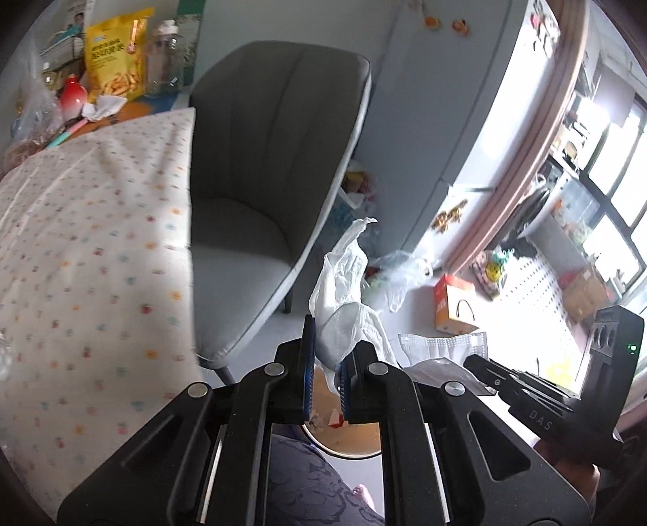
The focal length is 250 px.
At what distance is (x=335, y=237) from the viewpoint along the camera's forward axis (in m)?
1.002

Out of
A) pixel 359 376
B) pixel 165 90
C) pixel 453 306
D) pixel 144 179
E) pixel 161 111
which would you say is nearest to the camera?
pixel 359 376

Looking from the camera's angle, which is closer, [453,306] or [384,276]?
[384,276]

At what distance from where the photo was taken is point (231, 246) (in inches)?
21.88

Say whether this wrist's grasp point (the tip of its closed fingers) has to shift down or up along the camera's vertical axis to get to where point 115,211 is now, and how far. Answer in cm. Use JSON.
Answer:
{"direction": "up", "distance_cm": 8.0}

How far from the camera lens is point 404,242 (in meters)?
0.977

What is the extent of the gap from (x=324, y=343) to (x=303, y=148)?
0.491 meters

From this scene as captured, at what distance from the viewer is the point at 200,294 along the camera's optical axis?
458 millimetres

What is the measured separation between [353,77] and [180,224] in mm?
429

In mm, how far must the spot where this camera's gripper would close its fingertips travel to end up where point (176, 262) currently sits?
119

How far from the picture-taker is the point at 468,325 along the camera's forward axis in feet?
3.221

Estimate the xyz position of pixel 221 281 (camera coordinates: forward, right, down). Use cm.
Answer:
(49.1, -21.3, 4.6)

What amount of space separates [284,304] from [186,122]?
72.4 cm

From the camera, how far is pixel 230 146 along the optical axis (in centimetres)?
57.4

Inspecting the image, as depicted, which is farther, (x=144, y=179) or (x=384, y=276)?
(x=384, y=276)

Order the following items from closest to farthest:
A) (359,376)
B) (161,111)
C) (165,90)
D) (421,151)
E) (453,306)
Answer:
(359,376)
(161,111)
(165,90)
(421,151)
(453,306)

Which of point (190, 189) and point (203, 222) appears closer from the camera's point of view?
point (203, 222)

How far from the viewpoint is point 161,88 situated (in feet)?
1.460

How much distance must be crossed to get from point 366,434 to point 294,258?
18.15 inches

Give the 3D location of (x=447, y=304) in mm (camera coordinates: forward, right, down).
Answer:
(1029, 567, 205)

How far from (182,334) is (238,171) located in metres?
0.572

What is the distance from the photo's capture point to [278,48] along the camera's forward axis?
0.456m

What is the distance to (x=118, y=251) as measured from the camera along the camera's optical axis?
0.149 meters

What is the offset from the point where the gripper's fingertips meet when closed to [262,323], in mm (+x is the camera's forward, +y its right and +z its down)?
(355, -124, 95)

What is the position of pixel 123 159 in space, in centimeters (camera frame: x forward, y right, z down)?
(22.9, -26.5, -13.2)

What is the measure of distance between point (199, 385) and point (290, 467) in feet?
0.922

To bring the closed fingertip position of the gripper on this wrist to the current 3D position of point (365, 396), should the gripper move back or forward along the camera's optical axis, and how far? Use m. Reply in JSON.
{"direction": "back", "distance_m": 0.062}
